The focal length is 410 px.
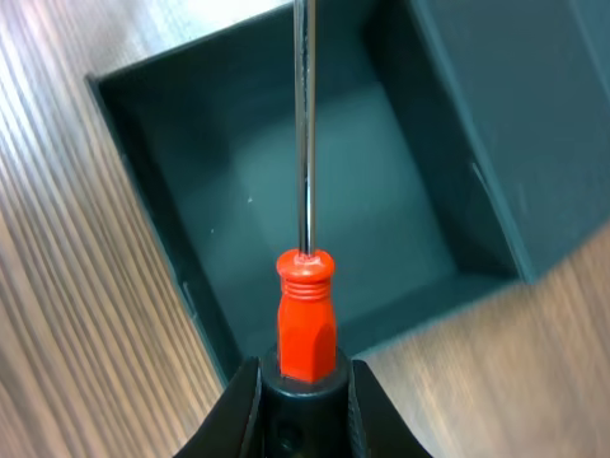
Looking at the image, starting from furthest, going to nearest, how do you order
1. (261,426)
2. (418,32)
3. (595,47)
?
(595,47) > (418,32) > (261,426)

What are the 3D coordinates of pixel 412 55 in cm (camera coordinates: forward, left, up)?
(24.7, -6.5, 10.5)

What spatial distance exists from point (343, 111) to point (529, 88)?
4.92 inches

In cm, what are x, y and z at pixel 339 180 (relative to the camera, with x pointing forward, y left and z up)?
(30.5, -2.6, 3.6)

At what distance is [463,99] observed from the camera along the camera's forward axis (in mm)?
233

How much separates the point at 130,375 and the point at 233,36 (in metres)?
0.236

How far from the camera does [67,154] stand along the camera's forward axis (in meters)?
0.288

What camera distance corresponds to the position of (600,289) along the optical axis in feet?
1.073

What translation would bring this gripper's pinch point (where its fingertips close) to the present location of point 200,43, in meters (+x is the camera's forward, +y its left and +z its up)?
(0.128, 0.057, 0.135)

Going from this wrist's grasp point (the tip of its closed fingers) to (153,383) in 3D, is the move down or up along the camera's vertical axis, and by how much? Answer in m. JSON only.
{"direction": "down", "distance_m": 0.076}

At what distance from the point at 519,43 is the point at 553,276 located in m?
0.177

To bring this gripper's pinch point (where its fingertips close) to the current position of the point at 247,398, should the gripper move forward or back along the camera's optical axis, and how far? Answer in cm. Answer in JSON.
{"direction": "back", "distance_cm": 2.1}

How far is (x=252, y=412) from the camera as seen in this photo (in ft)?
0.242

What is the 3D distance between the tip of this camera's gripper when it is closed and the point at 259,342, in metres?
0.214

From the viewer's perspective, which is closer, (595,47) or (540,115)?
(540,115)

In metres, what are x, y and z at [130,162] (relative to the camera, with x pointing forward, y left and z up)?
(0.221, 0.094, 0.036)

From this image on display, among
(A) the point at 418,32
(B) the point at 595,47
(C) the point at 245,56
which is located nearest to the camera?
(A) the point at 418,32

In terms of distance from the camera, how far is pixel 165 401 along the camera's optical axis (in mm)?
294

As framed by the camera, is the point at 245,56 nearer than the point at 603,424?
Yes

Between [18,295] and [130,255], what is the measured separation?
8.1cm

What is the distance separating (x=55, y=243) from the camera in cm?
28.7

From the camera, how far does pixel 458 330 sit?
0.315m

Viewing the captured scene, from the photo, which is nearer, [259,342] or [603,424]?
[259,342]

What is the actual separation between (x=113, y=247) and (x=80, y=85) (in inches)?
4.57

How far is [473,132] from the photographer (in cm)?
23.3

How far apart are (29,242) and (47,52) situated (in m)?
0.133

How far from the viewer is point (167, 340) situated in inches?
11.59
